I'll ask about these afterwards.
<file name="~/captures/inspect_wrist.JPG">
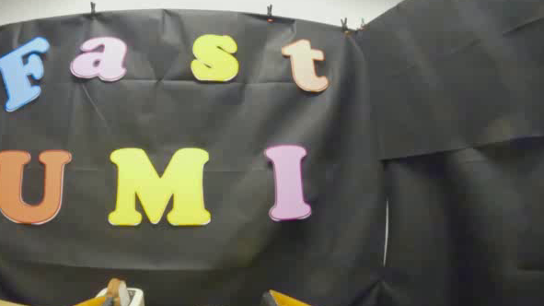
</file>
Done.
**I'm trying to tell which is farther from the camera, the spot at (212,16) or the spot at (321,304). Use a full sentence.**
From the camera's viewpoint, the farther of the spot at (212,16) and the spot at (321,304) is the spot at (212,16).

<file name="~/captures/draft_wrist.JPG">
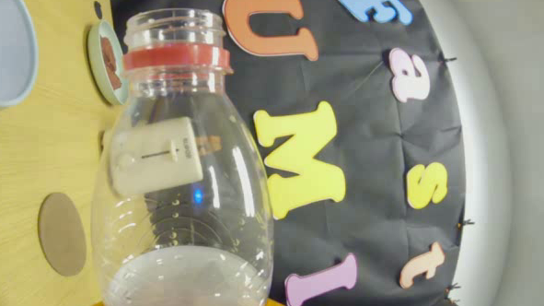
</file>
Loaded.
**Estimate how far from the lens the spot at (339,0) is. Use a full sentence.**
From the lens, the spot at (339,0) is about 102.4 cm away.

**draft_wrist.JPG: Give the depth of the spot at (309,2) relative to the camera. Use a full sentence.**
The depth of the spot at (309,2) is 97.0 cm.

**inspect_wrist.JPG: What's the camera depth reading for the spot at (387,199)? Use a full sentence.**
Relative to the camera, the spot at (387,199) sits at a depth of 113.2 cm.

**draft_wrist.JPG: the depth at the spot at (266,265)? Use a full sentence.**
The range from the camera to the spot at (266,265) is 9.7 cm.

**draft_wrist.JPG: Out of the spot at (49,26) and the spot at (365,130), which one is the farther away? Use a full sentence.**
Checking the spot at (49,26) against the spot at (365,130), the farther from the camera turns out to be the spot at (365,130).

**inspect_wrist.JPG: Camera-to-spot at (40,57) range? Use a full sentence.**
The depth of the spot at (40,57) is 96.5 cm.

